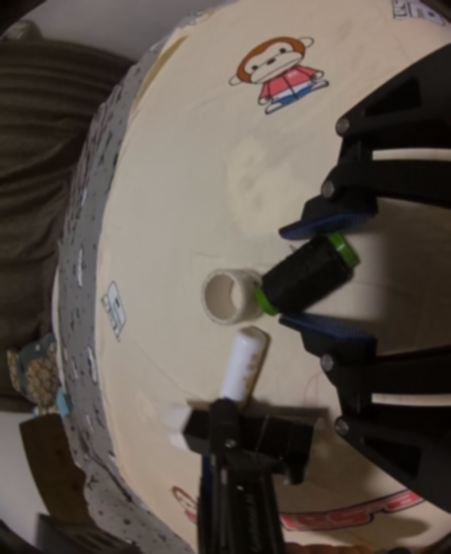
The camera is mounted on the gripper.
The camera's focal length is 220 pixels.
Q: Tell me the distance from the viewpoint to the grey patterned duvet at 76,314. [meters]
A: About 0.489 m
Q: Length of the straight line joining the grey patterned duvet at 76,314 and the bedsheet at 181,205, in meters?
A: About 0.492 m
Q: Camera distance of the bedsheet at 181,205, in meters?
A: About 0.190 m
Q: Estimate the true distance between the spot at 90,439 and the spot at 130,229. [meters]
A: About 0.932 m
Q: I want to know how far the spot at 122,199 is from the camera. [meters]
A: About 0.278 m
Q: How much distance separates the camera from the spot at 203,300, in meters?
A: About 0.131 m
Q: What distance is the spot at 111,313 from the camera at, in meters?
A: About 0.296 m
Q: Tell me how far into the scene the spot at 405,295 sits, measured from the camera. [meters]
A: About 0.081 m
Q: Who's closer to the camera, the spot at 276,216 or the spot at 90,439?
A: The spot at 276,216
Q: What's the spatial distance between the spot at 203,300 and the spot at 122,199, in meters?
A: About 0.233 m
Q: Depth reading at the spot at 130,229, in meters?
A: About 0.255 m
